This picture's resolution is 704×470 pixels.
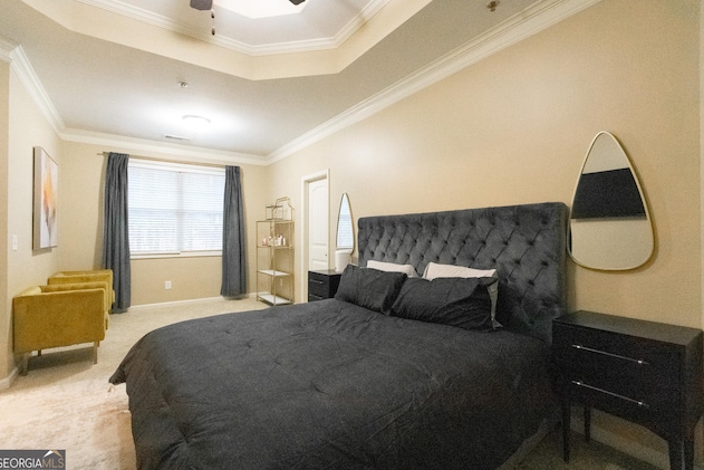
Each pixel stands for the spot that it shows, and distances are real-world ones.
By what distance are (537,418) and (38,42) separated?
419 centimetres

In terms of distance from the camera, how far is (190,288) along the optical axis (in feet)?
17.5

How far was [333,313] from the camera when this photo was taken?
2351 mm

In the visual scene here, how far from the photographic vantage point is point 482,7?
6.67 feet

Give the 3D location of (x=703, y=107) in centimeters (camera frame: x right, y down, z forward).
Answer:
(165, -60, 146)

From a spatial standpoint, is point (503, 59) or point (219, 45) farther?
point (219, 45)

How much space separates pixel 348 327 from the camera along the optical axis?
6.57 ft

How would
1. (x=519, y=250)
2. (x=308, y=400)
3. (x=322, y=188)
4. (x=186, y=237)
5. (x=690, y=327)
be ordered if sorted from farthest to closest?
(x=186, y=237)
(x=322, y=188)
(x=519, y=250)
(x=690, y=327)
(x=308, y=400)

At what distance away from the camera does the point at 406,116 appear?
120 inches

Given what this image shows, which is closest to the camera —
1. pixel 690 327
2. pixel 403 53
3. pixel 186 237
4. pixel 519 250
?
pixel 690 327

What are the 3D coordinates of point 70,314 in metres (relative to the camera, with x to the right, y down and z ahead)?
(-2.51, 0.71, 2.76)

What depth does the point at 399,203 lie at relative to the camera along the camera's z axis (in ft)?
10.2

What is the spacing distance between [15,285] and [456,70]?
4.12 meters

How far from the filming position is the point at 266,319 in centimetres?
214

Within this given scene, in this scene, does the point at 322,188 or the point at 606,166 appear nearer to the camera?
the point at 606,166

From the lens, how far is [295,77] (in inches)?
115

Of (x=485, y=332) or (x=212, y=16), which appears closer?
(x=485, y=332)

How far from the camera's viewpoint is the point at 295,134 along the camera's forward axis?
462 cm

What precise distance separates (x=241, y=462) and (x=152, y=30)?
3.12m

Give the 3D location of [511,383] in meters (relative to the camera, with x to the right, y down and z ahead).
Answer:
(0.75, 0.70, 1.46)

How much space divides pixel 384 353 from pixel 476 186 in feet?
5.10

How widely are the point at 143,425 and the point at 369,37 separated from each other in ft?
9.18

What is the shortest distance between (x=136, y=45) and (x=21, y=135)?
1397 millimetres
